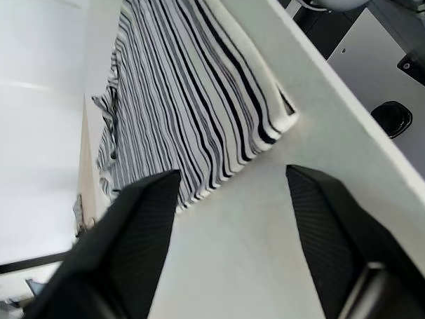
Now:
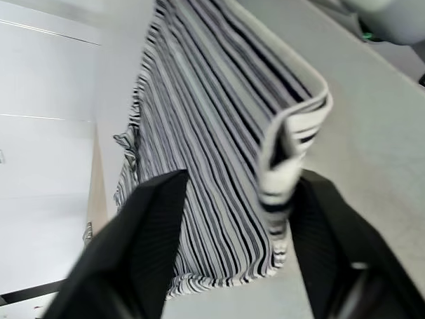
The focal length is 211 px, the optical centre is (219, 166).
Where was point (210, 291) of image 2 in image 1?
hidden
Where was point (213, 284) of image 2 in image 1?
hidden
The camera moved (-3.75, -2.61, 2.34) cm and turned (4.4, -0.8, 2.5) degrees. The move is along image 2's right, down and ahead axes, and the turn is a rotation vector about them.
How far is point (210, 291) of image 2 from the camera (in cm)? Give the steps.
In image 1: hidden, so can't triangulate
Depth by eye ≈ 18.3 cm
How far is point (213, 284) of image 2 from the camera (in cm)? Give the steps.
In image 1: hidden, so can't triangulate
Depth by eye ≈ 17.9 cm
